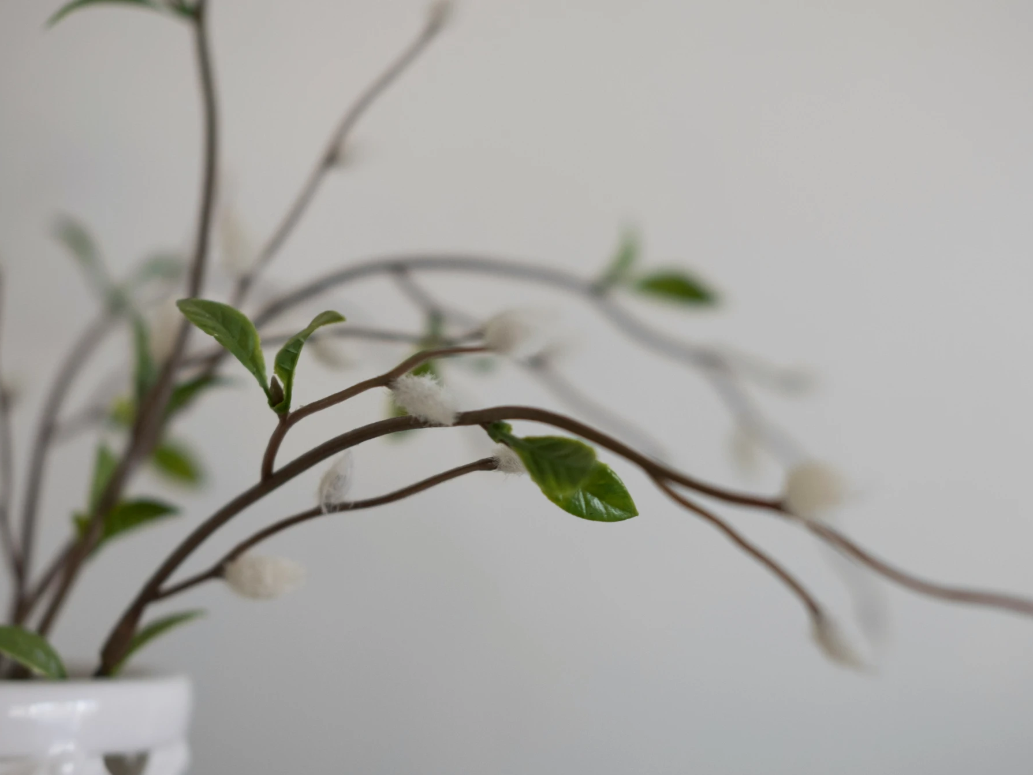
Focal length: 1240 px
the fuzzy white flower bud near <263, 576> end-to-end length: 2.2 cm
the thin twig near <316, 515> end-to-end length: 10.3 cm
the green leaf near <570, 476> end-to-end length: 4.0 cm
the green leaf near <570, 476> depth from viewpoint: 28.3 cm
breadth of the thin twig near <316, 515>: 0.3 cm
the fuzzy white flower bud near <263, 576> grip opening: 1.2 cm
